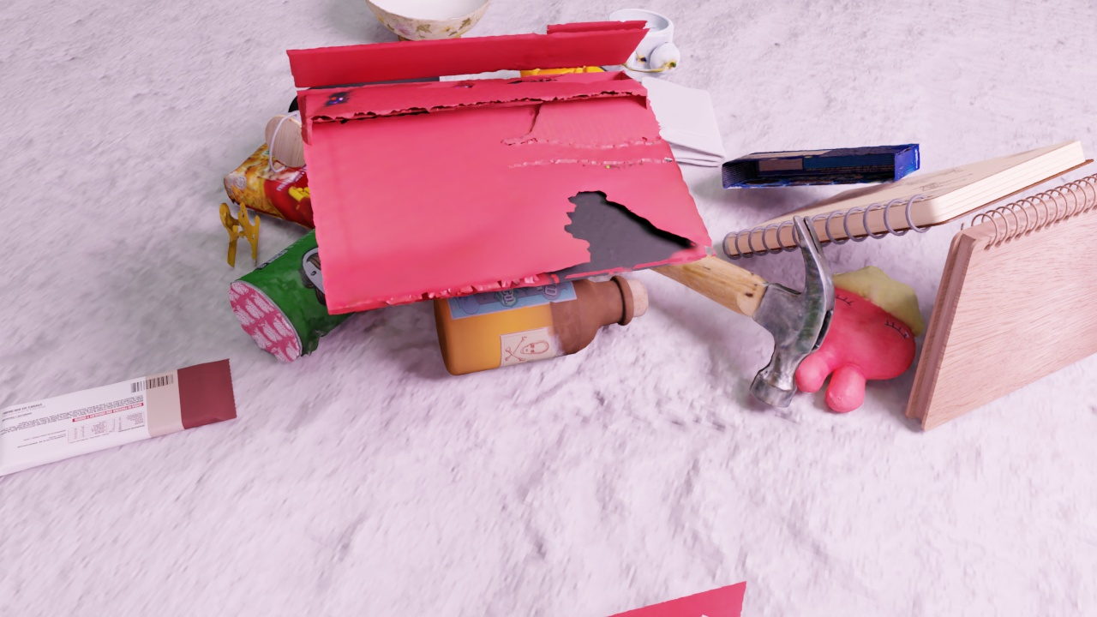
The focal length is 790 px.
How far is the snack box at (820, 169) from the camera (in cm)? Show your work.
Edges: (721, 173), (920, 162)
True size across the view ≈ 17.6 cm
Apparent size = √((920 - 721)² + (173 - 162)²) = 199 px
Depth = focal length · true size / apparent size = 790 · 17.6 / 199 = 69.9 cm
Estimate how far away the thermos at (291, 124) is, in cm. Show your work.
Edges: (284, 165), (421, 78)
True size across the view ≈ 14.5 cm
Apparent size = √((421 - 284)² + (165 - 78)²) = 162 px
Depth = focal length · true size / apparent size = 790 · 14.5 / 162 = 70.7 cm
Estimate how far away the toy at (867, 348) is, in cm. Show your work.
Edges: (887, 275), (834, 411)
True size across the view ≈ 11.3 cm
Apparent size = √((887 - 834)² + (411 - 275)²) = 146 px
Depth = focal length · true size / apparent size = 790 · 11.3 / 146 = 61.1 cm
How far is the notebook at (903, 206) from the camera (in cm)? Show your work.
Edges: (723, 250), (1083, 163)
True size across the view ≈ 28.9 cm
Apparent size = √((1083 - 723)² + (250 - 163)²) = 370 px
Depth = focal length · true size / apparent size = 790 · 28.9 / 370 = 61.7 cm
